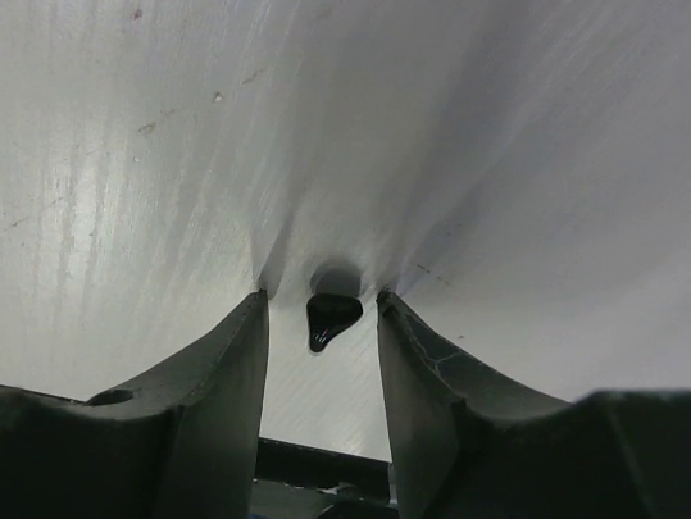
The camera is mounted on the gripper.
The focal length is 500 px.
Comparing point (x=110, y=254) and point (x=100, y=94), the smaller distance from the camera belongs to point (x=100, y=94).
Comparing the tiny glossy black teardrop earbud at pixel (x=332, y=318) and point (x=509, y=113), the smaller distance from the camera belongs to point (x=509, y=113).
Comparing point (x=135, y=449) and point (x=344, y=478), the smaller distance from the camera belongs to point (x=135, y=449).
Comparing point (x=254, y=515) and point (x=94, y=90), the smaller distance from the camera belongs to point (x=94, y=90).
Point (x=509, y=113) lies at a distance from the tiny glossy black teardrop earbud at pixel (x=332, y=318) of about 7.2cm.
